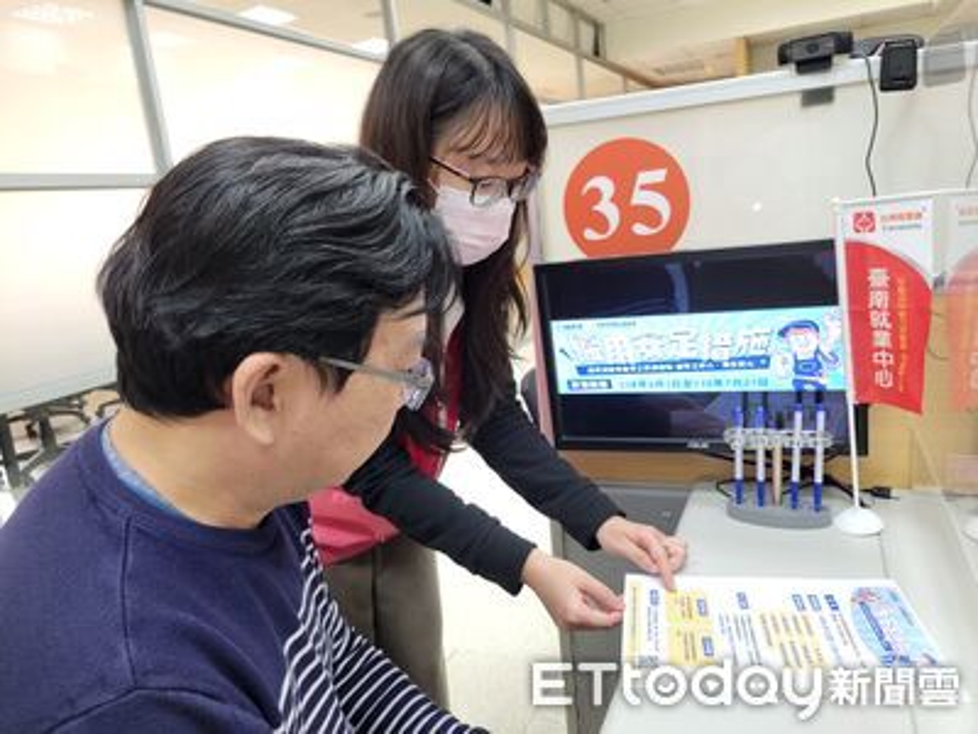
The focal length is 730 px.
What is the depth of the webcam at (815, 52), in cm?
98.0
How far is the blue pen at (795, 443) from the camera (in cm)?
96.8
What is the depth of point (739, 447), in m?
1.00
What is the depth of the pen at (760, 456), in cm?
99.1
